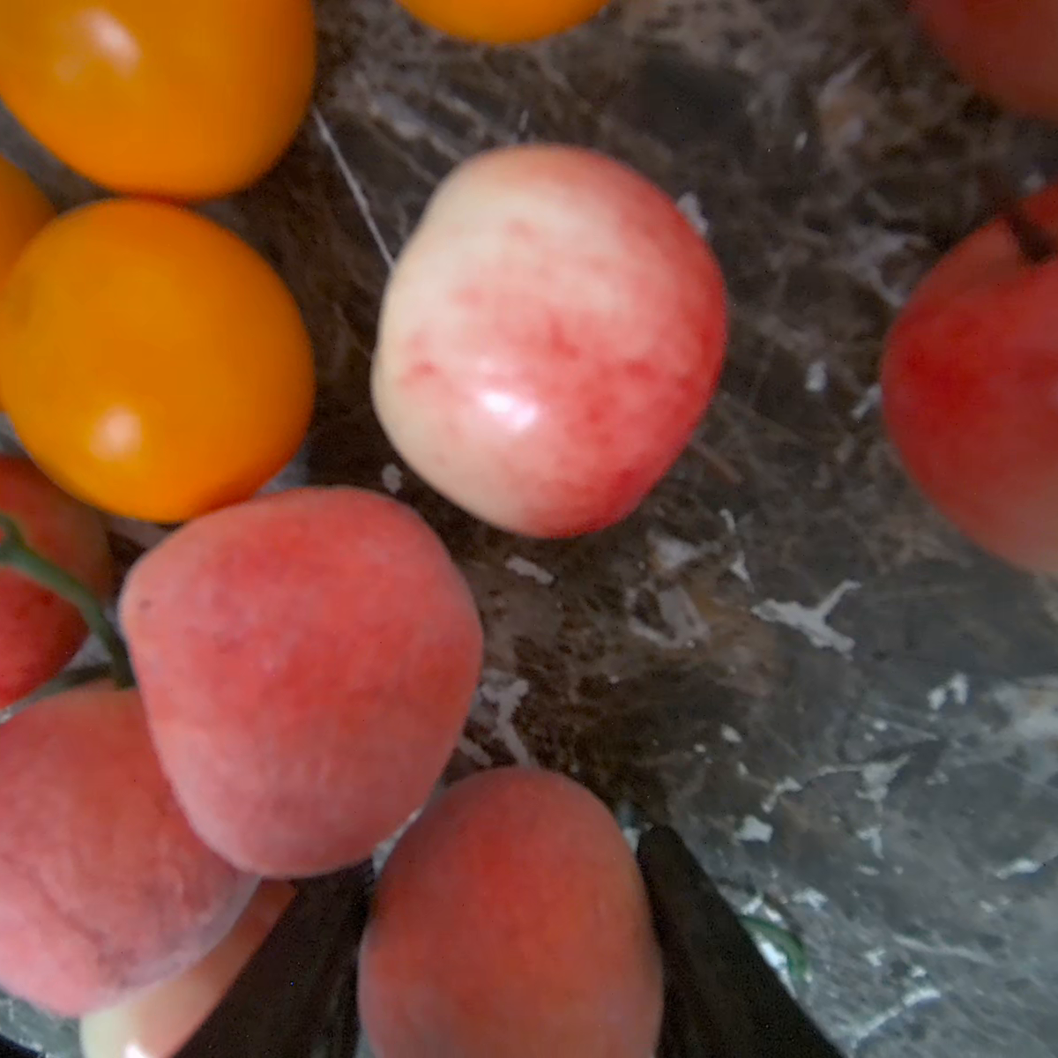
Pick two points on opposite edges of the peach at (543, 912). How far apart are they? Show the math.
Real size ~ 3.5 cm
Opposite edges: (373, 912), (650, 912)
Size in pixels = 650 - 373 = 277 px
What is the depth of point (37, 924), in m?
0.07
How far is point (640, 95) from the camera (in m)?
0.07
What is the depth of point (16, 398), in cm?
6.1
